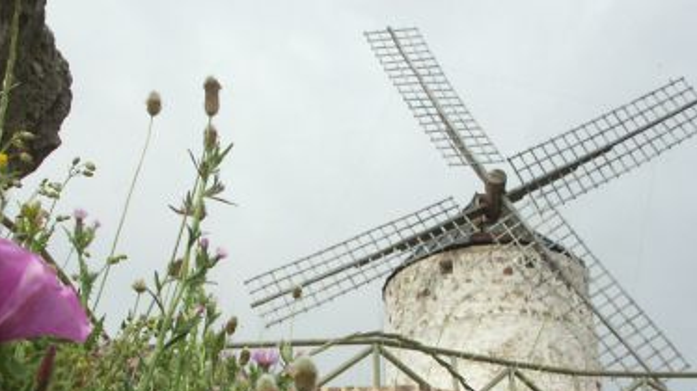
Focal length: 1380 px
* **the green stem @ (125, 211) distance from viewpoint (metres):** 0.75
